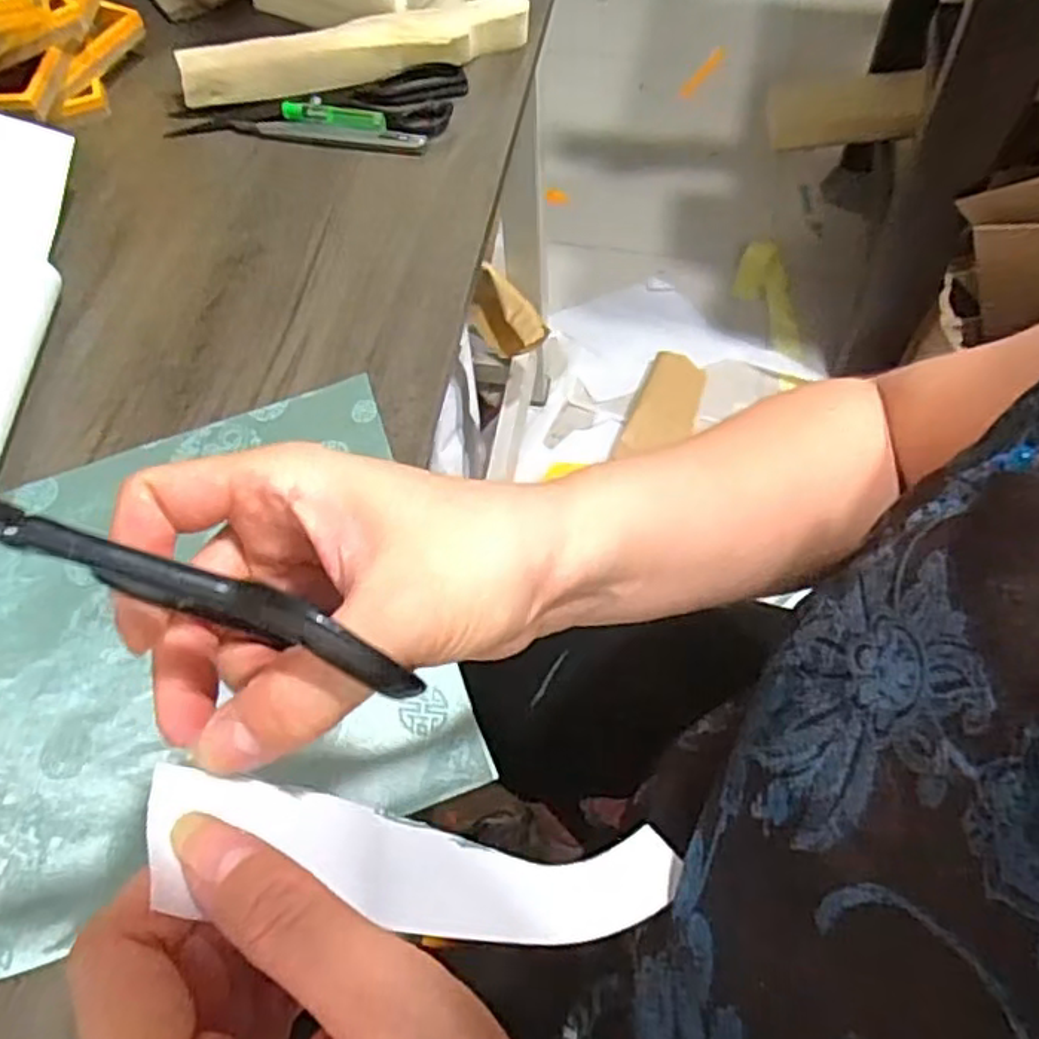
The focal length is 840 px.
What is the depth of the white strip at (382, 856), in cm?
26.5
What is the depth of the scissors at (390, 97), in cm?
67.8
